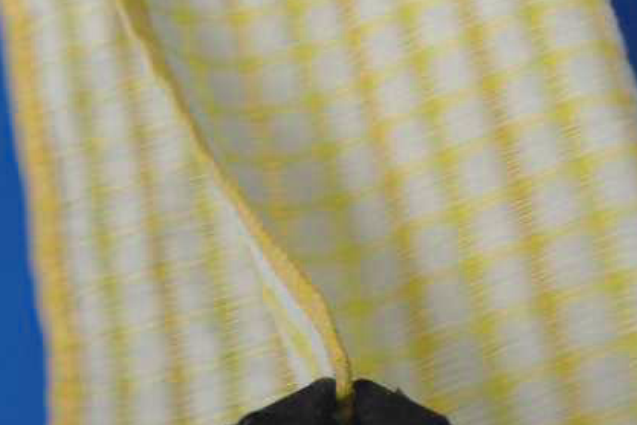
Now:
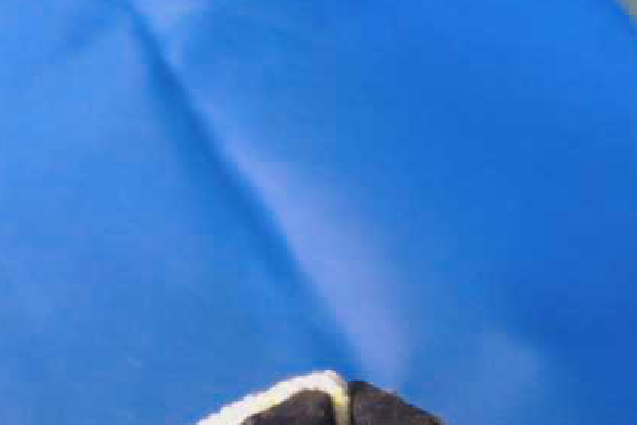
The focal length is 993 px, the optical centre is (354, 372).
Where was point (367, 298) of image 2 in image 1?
out of view
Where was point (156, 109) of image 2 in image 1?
out of view
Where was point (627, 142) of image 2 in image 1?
out of view
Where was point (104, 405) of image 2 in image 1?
out of view
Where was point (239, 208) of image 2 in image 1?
out of view
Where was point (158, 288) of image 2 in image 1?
out of view
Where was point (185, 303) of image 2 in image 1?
out of view
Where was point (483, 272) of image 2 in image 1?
out of view
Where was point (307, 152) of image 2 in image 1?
out of view
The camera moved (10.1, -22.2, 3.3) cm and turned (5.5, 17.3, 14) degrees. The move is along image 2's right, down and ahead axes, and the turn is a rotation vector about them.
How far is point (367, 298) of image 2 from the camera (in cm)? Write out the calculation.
In image 1: out of view, so can't triangulate
Depth by eye ~ 28.2 cm
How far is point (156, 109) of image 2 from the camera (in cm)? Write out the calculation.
In image 1: out of view, so can't triangulate
Depth by eye ~ 30.6 cm
